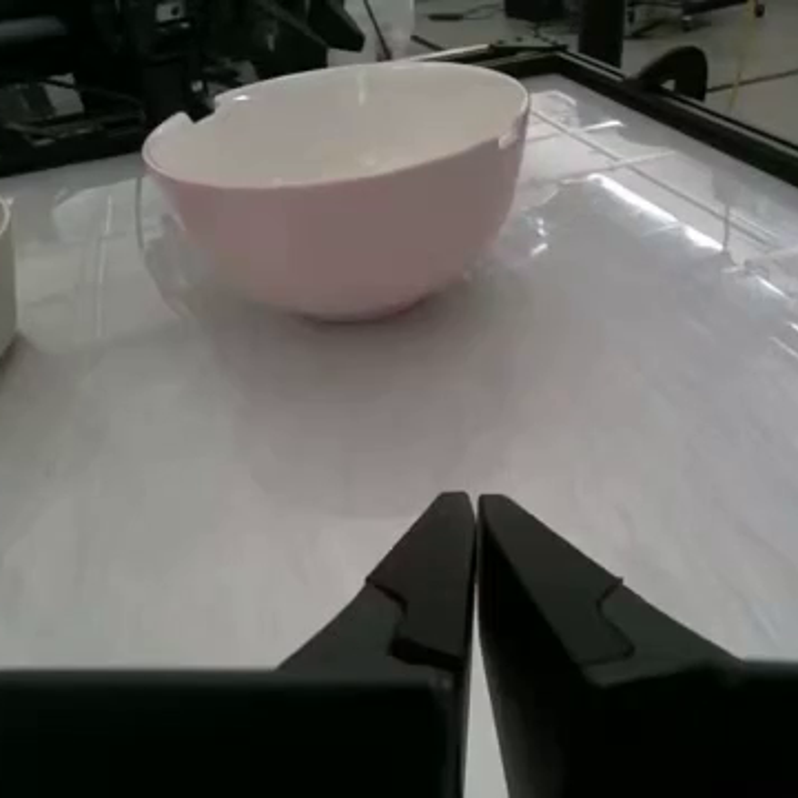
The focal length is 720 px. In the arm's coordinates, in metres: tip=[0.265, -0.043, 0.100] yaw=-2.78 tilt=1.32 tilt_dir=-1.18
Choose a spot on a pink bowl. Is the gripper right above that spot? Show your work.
Pink bowl: pixel (338, 189)
Spot straight below the gripper: below the image
Error right in the image ≈ -0.034 m
Error up in the image ≈ 0.206 m
Image right, in the arm's axes = (cos(yaw), sin(yaw)) = (cos(-2.78), sin(-2.78)) = (-0.935, -0.354)
Image up, in the arm's axes = (-sin(yaw), cos(yaw)) = (0.354, -0.935)
Move = error right * image right + error up * image up = -0.034 * (-0.935, -0.354) + 0.206 * (0.354, -0.935) = (0.105, -0.181) m
Target = tip + move = (0.265, -0.043) + (0.105, -0.181) = (0.370, -0.224) m
Distance to move = sqrt(0.105^2 + (-0.181)^2) = 0.209 m
Lined up (within 0.02 m)? 0.209 >= 0.02, so no
